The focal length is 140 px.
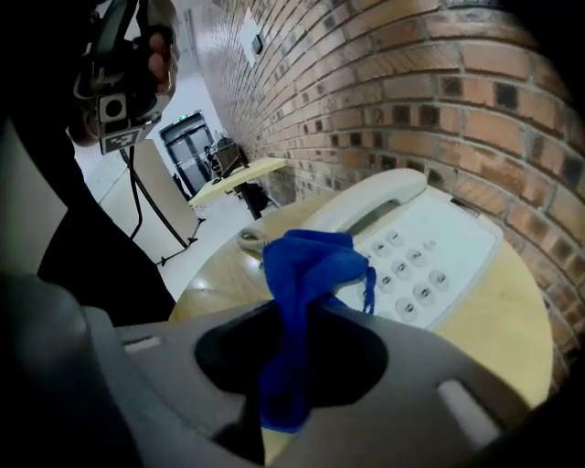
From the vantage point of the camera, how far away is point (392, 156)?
27.8 cm

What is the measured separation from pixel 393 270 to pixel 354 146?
16.35 inches

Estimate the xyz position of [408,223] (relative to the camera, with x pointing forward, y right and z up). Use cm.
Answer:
(12.1, 12.1, 1.1)

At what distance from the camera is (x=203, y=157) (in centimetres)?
396.7

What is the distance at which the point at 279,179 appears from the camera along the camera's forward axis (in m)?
1.194

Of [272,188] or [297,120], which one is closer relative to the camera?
[297,120]

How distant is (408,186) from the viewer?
0.129 m

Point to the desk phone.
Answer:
(430, 246)

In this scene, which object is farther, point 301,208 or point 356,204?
point 301,208

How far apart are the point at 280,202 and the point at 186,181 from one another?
15.630ft

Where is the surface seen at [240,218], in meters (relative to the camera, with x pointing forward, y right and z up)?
(2.065, -0.818, 0.254)

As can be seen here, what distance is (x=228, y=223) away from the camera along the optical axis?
6.841 feet

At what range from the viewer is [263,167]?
73.0 cm

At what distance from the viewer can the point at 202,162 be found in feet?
13.244

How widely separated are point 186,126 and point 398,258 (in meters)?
6.021

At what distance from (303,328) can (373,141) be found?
17.25 inches

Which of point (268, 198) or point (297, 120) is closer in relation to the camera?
point (297, 120)

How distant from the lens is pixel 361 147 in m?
0.346
